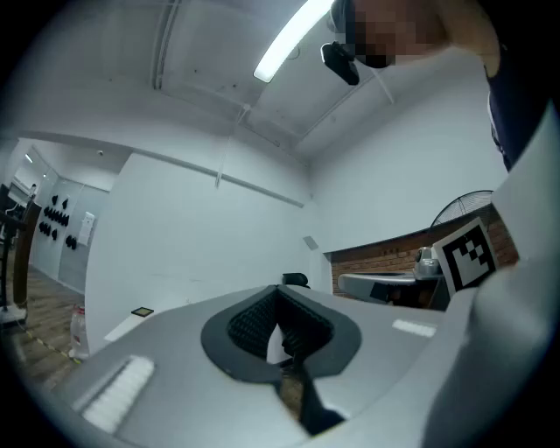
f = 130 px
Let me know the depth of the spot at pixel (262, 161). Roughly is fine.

1.7 m

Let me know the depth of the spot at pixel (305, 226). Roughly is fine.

1.9 m

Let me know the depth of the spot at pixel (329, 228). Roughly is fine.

1.7 m

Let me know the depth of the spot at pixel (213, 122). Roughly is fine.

1.5 m

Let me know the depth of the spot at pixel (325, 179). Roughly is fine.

2.0 m

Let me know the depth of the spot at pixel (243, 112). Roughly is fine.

1.5 m

